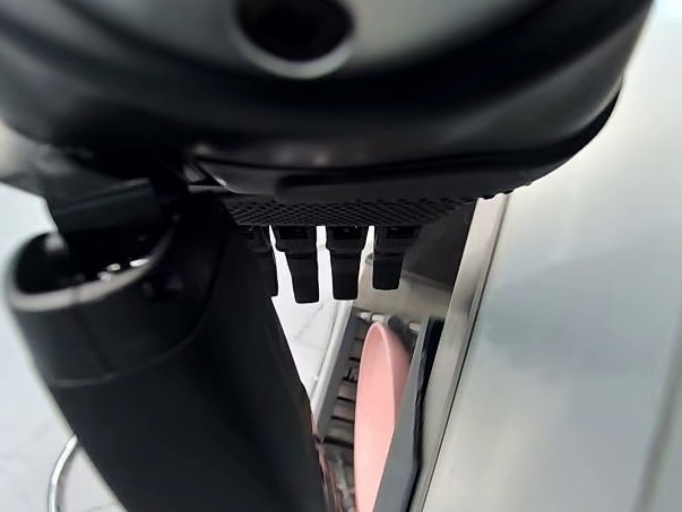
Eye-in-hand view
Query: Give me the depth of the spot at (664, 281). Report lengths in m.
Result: Approximately 0.062 metres.
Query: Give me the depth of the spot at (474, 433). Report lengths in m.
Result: Approximately 0.119 metres.
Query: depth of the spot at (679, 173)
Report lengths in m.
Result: Approximately 0.063 metres.
